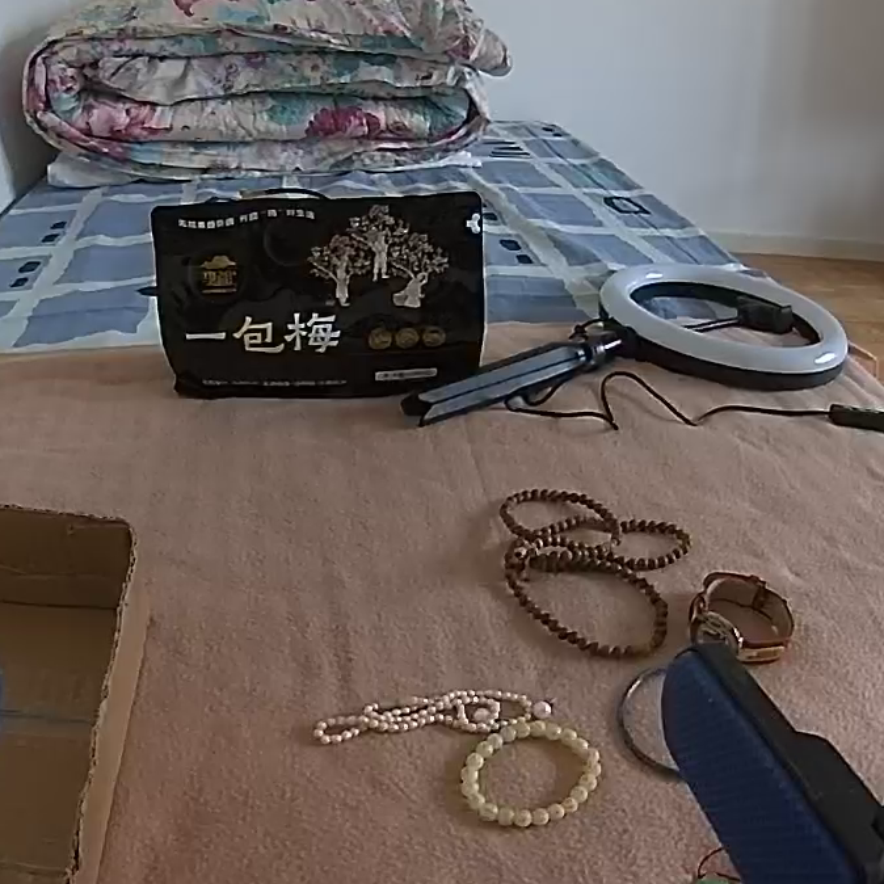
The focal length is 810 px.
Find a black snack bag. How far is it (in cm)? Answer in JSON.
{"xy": [280, 293], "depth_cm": 58.1}
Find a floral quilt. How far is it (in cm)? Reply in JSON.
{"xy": [251, 67], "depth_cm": 115.3}
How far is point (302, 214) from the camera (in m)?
0.558
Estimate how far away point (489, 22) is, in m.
1.560
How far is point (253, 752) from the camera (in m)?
0.346
